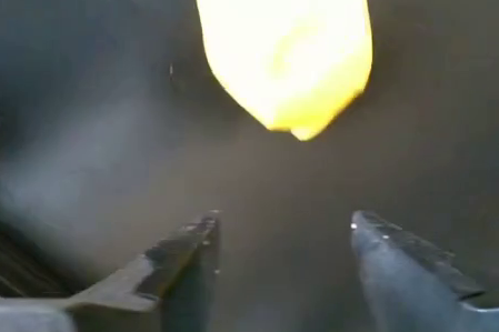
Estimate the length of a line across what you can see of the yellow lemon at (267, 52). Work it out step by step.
Actual span: about 4.7 cm
Edge pixels: (205, 52), (372, 52)
Apparent span = 372 - 205 = 167 px
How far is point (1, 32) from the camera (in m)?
0.129
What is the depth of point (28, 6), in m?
0.125
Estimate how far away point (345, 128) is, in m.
0.150
